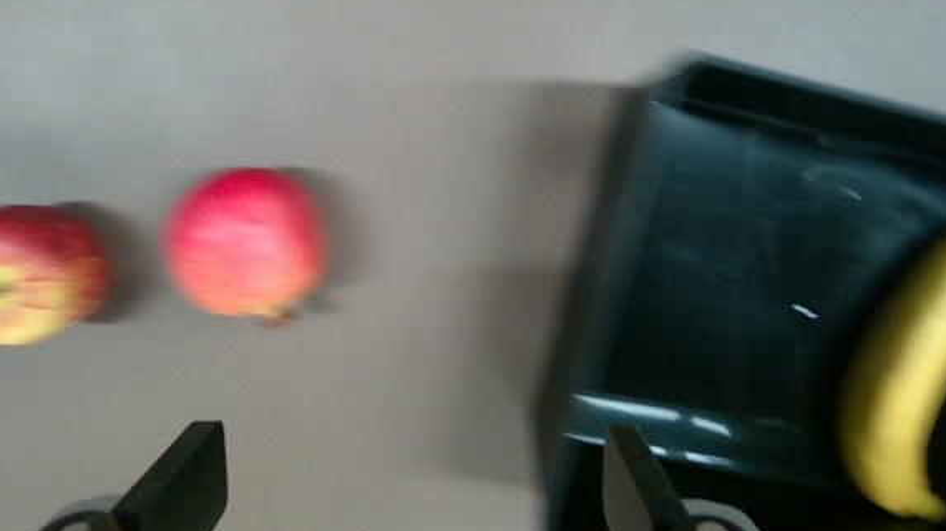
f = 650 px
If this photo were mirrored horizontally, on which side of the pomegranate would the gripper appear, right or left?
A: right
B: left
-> B
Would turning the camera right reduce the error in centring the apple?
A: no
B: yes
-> A
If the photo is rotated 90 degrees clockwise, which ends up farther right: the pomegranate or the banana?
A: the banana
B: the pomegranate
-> B
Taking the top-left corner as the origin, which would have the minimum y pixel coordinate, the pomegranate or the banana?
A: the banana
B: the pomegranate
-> B
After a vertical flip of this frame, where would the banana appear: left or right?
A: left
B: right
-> B
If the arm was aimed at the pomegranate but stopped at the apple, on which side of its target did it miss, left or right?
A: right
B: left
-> B
